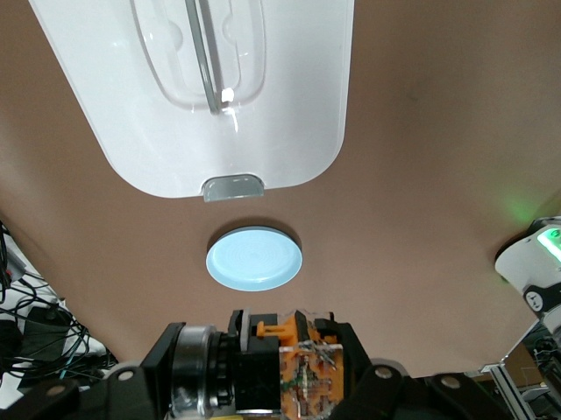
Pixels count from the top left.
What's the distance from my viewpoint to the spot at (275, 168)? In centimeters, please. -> 35.5 centimeters
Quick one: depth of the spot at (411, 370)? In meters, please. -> 1.122 meters
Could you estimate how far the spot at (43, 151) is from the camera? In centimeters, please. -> 48.2 centimeters
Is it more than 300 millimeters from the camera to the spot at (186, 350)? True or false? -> False
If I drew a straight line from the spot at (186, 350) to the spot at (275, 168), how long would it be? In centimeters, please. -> 24.8 centimeters
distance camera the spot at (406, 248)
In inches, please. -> 27.5 inches
